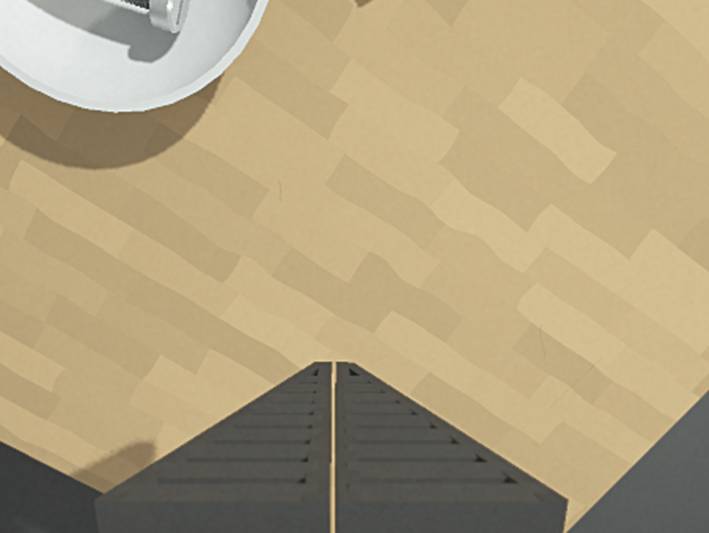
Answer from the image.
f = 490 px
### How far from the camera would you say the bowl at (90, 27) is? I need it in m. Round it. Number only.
0.18

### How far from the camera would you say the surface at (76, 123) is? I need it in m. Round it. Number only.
0.19

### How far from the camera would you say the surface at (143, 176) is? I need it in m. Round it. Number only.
0.20

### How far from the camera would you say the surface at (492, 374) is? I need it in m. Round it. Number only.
0.23

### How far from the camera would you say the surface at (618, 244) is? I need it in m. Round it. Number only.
0.21

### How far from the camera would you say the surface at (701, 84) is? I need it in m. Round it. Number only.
0.19

